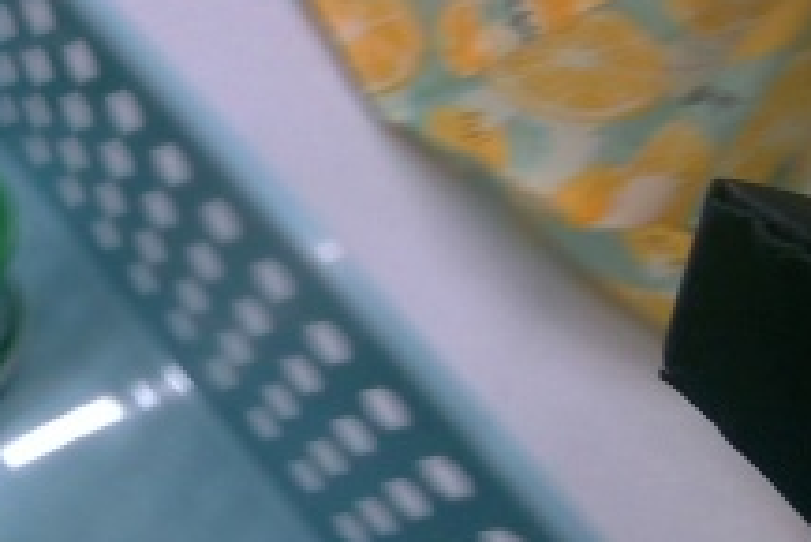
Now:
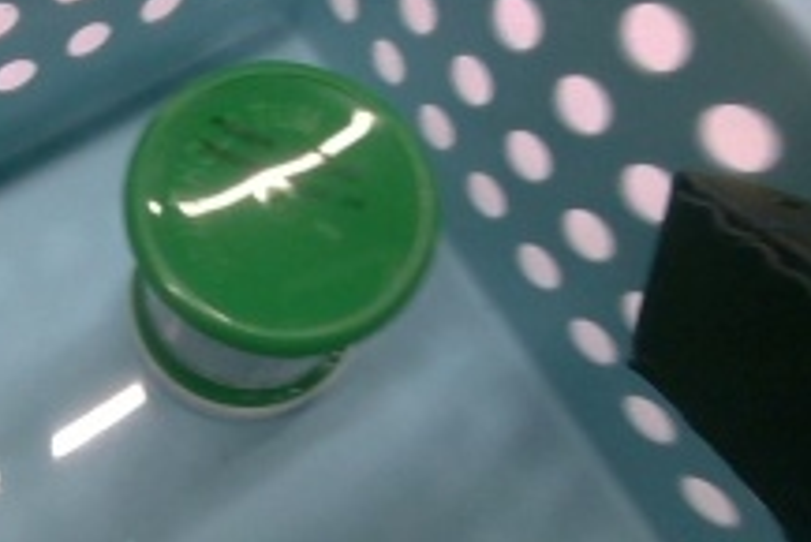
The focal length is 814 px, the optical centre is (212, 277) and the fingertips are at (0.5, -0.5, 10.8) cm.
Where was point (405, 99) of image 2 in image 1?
[49, 175]
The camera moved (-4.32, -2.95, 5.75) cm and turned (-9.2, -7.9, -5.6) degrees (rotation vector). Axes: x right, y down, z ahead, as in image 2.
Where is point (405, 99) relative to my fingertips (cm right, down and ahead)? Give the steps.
Same point in image 1: (49, 175)
Lens distortion: small
With the camera's turn undone = (49, 175) rotated by (9.2, 7.9, 5.6) degrees = (177, 31)
Parallax in x = 177 - 405 = -228 px
Pixels from centre = 177 - 212 = -35 px
Depth = (focal length × move right - pixels from centre × move ahead) / parallax = (814 × (-4.32) - (-35) × 5.75) / (-228) = (-3516.48 - (-201.25)) / (-228) = -3315.23 / (-228) = 14.5 cm
Right of the camera = (x - centre x) × depth / focal length = (405 - 212) × 14.5 / 814 = 3.4 cm
Down from the camera = (y - centre y) × depth / focal length = (99 - 277) × 14.5 / 814 = -3.2 cm
From the fingertips = (right, down, depth) - fingertips = (3.4, -3.2, 14.5) - (0.5, -0.5, 10.8) = (2.9, -2.7, 3.7) cm
Between the fingers? no
